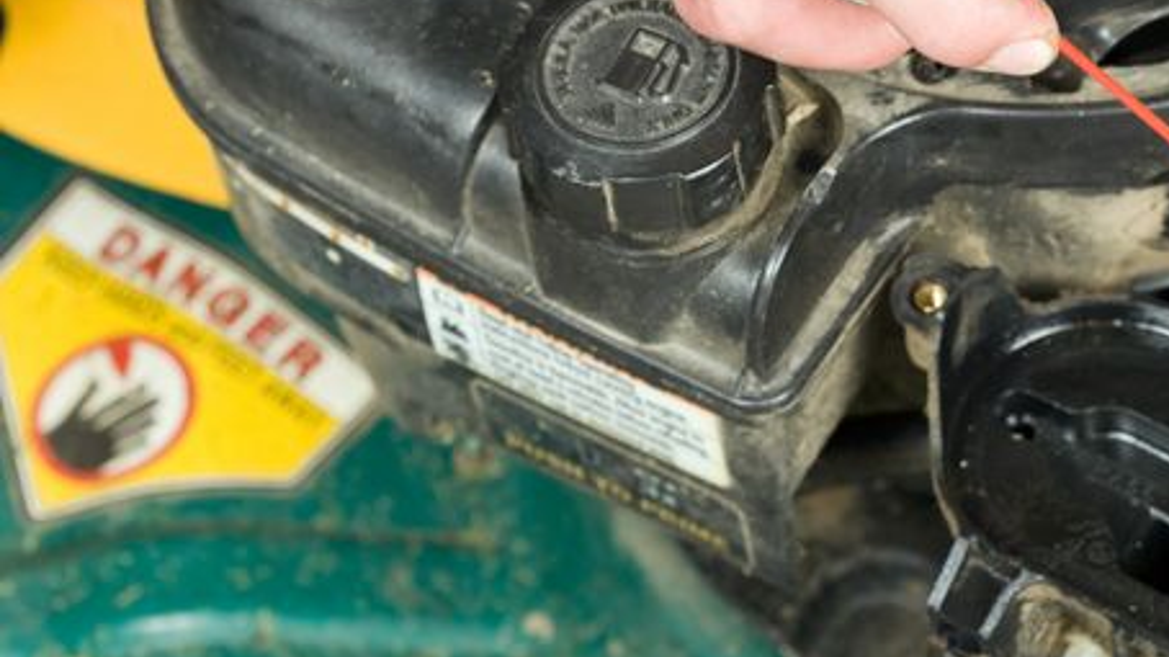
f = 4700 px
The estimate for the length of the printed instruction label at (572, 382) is 8 centimetres.
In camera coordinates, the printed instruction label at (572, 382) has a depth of 95 centimetres.
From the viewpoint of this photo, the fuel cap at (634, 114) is 90 centimetres away.
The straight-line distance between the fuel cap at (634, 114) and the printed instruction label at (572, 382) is 8 centimetres.
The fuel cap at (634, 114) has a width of 5 centimetres.
